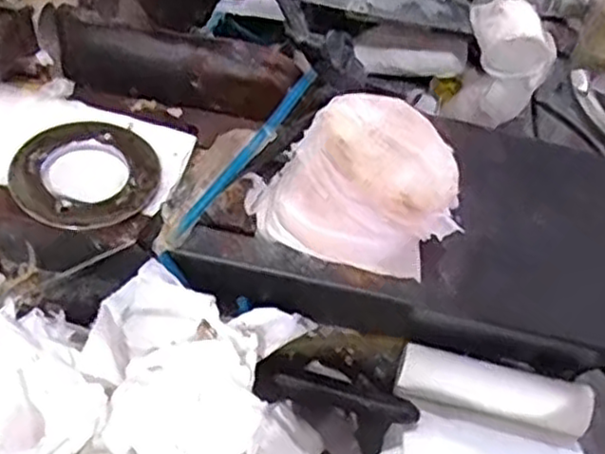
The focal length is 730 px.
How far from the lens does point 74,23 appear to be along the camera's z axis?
0.493 metres

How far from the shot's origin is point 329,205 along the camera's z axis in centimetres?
39.5

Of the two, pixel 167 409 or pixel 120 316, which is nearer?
pixel 167 409

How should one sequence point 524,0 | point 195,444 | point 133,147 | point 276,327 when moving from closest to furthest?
point 195,444
point 276,327
point 133,147
point 524,0

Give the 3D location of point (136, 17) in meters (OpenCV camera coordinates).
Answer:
(-0.164, -0.206, 0.721)

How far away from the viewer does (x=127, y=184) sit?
0.443m

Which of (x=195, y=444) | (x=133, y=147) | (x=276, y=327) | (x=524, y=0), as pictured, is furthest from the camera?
(x=524, y=0)

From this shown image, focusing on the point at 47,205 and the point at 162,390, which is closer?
the point at 162,390

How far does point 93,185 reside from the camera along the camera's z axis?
17.43 inches

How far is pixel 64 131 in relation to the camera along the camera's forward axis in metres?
0.457

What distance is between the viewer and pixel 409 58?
71.0cm

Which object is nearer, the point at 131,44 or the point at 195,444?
the point at 195,444

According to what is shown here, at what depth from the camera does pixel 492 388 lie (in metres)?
0.467

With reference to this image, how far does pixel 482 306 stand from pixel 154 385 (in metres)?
0.196

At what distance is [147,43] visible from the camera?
0.494 m

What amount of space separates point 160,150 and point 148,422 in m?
0.180

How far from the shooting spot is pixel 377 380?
49.2 centimetres

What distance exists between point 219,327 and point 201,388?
3.8 centimetres

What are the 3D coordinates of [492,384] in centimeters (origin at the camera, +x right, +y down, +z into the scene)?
(12.1, 10.0, 46.8)

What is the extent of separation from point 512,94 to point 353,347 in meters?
0.281

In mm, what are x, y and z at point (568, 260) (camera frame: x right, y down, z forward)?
(163, 21, 452)

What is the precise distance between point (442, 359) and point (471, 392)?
2.7 centimetres

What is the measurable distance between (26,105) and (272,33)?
0.894ft
